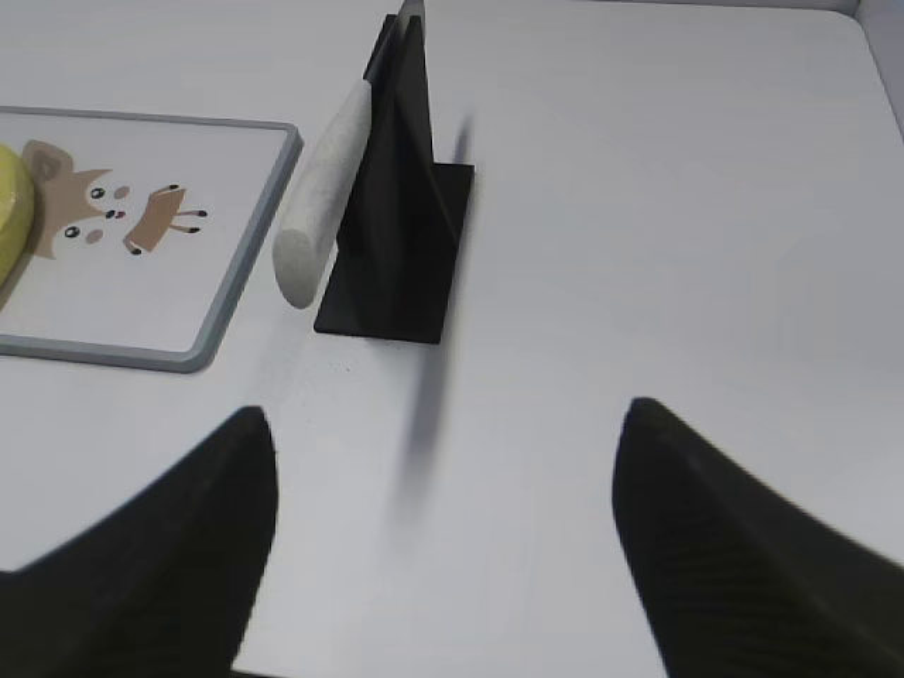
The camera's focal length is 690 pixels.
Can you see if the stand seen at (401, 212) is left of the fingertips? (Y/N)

Y

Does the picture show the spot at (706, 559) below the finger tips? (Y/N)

Y

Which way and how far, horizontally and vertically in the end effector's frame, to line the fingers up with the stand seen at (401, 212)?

0.022 metres to the left, then 0.044 metres down

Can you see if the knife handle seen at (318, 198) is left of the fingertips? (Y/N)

Y

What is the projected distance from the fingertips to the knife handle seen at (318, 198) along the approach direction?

About 0.181 metres

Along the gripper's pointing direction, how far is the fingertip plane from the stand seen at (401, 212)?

About 0.305 metres

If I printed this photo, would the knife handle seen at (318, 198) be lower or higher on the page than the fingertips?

Higher

